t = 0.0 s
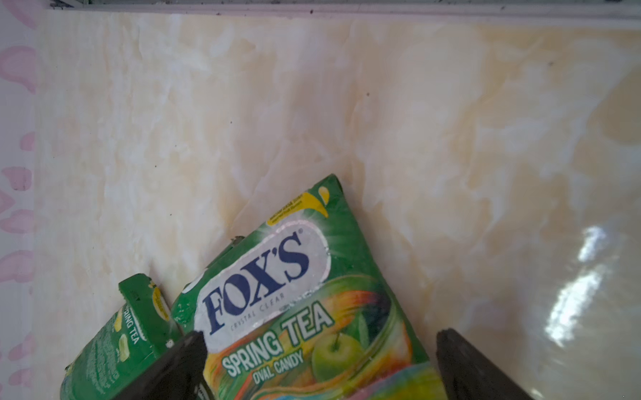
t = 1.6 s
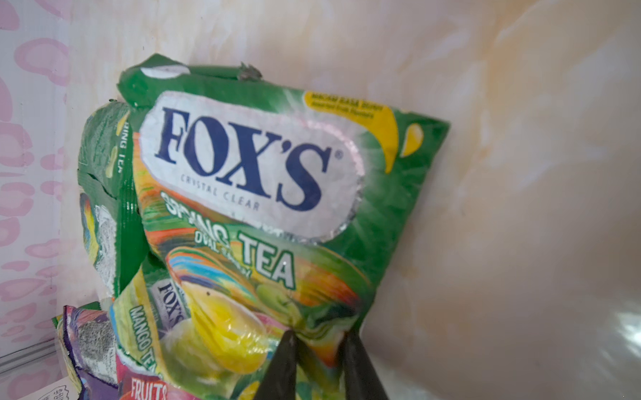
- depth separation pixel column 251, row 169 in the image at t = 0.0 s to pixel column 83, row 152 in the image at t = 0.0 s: 119 mm.
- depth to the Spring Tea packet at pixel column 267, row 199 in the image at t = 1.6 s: 77 mm.
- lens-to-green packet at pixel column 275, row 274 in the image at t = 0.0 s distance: 120 mm.
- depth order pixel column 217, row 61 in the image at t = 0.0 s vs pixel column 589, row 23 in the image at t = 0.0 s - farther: Pixel column 217, row 61 in the image at t = 0.0 s.
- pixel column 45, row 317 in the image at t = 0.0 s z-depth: 372 mm.
